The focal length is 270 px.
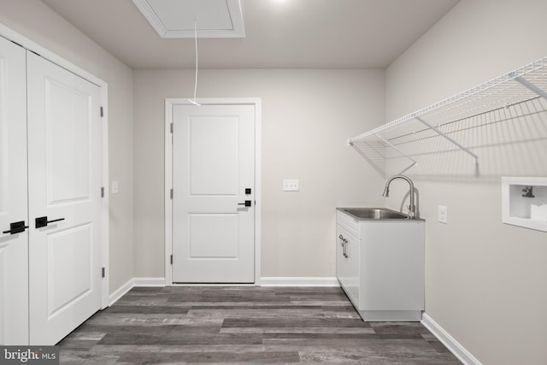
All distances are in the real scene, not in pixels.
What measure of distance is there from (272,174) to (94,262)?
1.95m

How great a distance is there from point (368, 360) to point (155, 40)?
314 centimetres

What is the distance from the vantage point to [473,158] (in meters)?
1.81

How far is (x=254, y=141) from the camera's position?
10.3 feet

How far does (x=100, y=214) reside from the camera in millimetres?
2559

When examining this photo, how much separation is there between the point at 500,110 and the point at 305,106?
1.89 m

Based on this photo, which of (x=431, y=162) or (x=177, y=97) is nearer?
(x=431, y=162)

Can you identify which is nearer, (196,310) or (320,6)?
(320,6)

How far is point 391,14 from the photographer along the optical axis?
6.81 feet

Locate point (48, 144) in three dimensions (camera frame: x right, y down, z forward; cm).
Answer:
(-163, -27, 195)

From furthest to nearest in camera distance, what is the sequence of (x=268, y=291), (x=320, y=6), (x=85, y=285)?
(x=268, y=291) > (x=85, y=285) > (x=320, y=6)

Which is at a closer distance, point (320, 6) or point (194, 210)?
point (320, 6)

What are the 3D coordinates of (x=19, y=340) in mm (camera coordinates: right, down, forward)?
(-1632, 1015, 1728)

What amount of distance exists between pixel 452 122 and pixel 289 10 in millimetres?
1474

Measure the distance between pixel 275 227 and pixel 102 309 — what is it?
1893 mm

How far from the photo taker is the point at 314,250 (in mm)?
3158

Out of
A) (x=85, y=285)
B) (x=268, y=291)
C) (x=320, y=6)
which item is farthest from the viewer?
(x=268, y=291)

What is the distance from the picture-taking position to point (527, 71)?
0.95 meters

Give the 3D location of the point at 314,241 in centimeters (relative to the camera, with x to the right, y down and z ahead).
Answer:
(48, 69, 316)

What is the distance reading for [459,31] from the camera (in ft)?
6.32

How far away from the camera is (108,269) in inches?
105

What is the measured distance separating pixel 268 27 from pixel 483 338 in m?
2.73

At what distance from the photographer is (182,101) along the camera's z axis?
3113 millimetres
